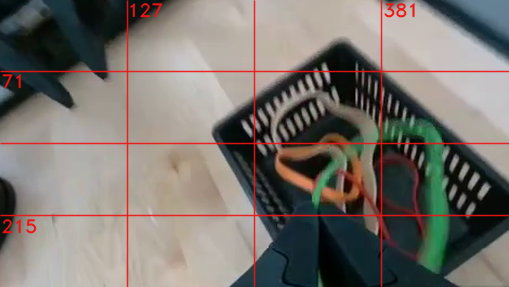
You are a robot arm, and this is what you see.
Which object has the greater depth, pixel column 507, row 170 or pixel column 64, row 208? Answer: pixel column 64, row 208
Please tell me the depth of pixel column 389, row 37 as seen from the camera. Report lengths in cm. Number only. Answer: 28.9
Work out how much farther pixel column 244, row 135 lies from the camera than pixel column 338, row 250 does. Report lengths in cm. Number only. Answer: 17.6
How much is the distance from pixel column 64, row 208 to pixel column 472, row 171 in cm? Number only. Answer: 33.8
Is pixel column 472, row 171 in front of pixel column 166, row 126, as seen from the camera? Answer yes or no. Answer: yes
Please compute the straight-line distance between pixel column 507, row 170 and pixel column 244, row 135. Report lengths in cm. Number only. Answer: 17.1
